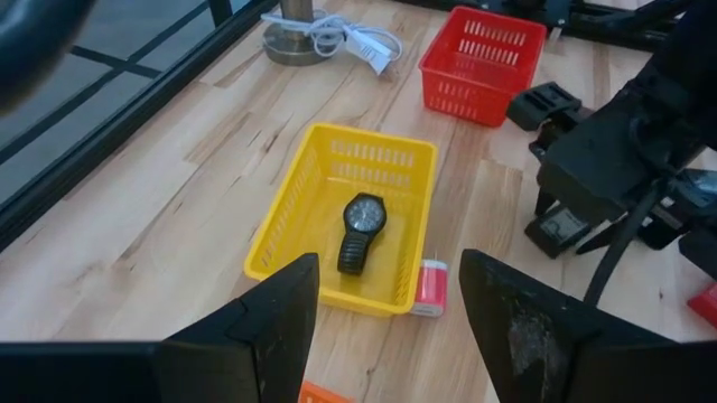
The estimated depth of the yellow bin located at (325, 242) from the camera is 31.4 centimetres.
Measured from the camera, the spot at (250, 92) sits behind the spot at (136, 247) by 12.8 centimetres.
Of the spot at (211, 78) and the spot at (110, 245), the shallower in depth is the spot at (110, 245).
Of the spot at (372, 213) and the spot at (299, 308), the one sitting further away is the spot at (372, 213).
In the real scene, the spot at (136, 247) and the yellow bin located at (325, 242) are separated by 16.2 centimetres, point to point.
